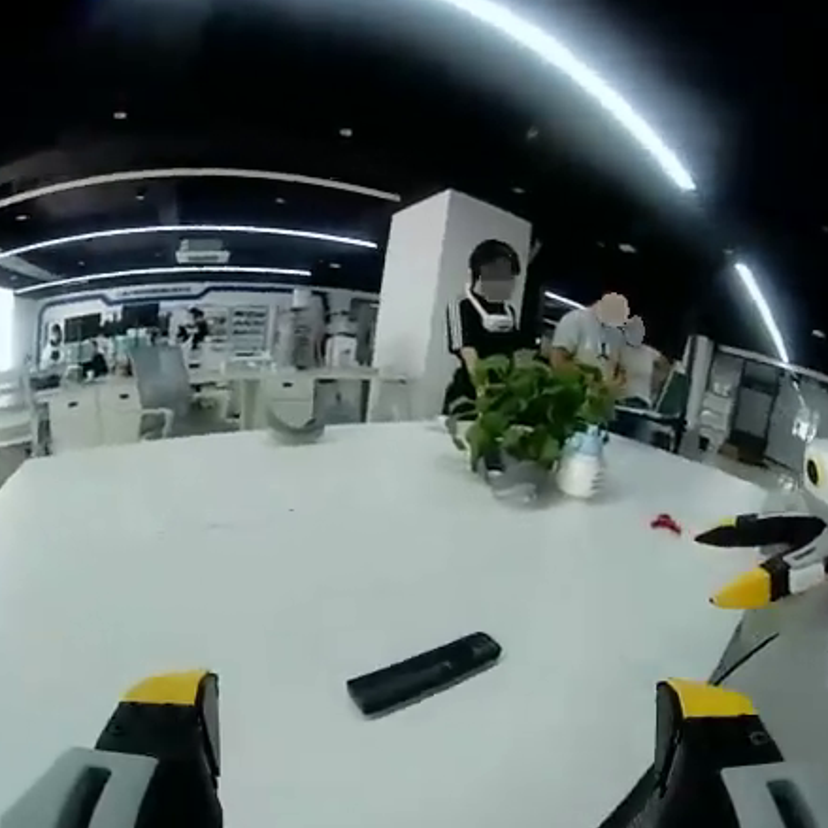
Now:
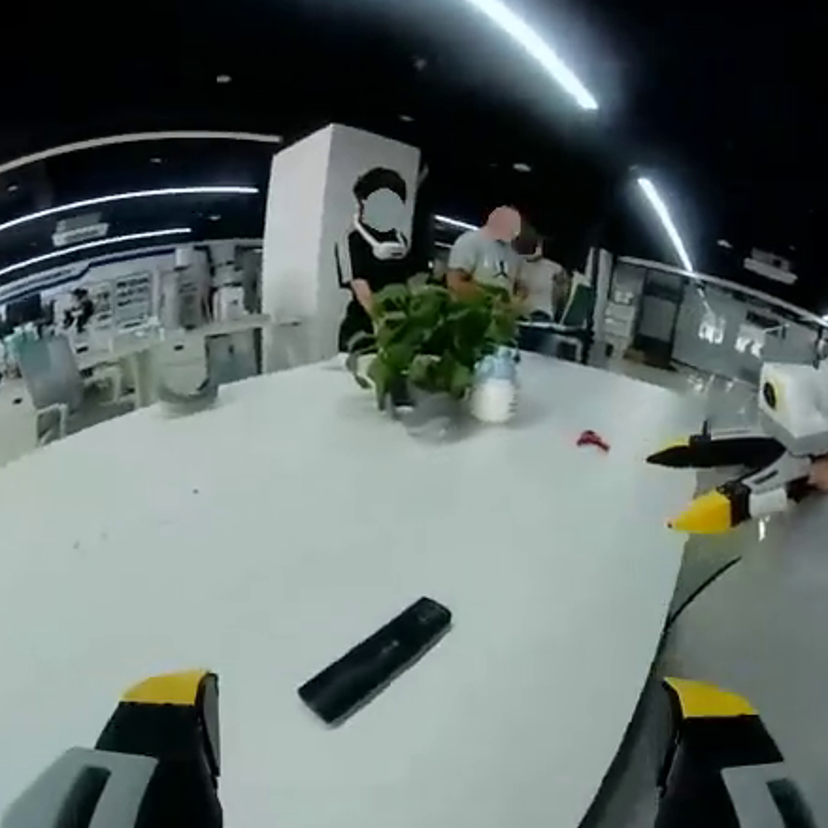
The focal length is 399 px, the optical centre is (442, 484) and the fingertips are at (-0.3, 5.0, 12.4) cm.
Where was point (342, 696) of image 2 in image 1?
[384, 698]
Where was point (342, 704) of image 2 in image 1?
[383, 703]
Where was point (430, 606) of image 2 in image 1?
[484, 640]
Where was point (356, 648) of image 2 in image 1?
[408, 660]
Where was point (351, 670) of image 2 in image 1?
[399, 677]
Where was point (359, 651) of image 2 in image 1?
[410, 663]
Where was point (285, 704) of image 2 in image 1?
[332, 694]
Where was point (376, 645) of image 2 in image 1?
[427, 661]
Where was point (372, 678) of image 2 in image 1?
[417, 686]
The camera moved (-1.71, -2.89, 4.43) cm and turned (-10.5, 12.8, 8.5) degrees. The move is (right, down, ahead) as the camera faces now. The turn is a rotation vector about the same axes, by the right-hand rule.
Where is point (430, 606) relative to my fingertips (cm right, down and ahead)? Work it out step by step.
Match in image 1: (484, 640)
Lens distortion: too large to triangulate
Depth ≈ 34.8 cm
Right of the camera ≈ -1.1 cm
Down from the camera ≈ 11.0 cm
Offset = (right, down, depth) - fingertips = (-1.1, 11.0, 34.8) - (-0.3, 5.0, 12.4) = (-0.8, 6.0, 22.4) cm
Is that point where the fingertips would close? no
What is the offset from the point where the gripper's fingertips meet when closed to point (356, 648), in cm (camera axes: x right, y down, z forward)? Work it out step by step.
Match in image 1: (408, 660)
Lens distortion: small
Without the rotation = (408, 660) rotated by (10.5, -12.8, -8.5) degrees = (341, 592)
Disparity in y = 592 - 648 = -56 px
Pixels from centre = 592 - 484 = 108 px
Depth = (focal length × move down - pixels from centre × move ahead) / disparity = (399 × (-2.89) - 108 × 4.43) / (-56) = (-1153.11 - 478.44) / (-56) = -1631.55 / (-56) = 29.1 cm
Right of the camera ≈ -6.9 cm
Down from the camera ≈ 13.0 cm
Offset = (right, down, depth) - fingertips = (-6.9, 13.0, 29.1) - (-0.3, 5.0, 12.4) = (-6.6, 8.0, 16.7) cm
Is that point where the fingertips would close? no
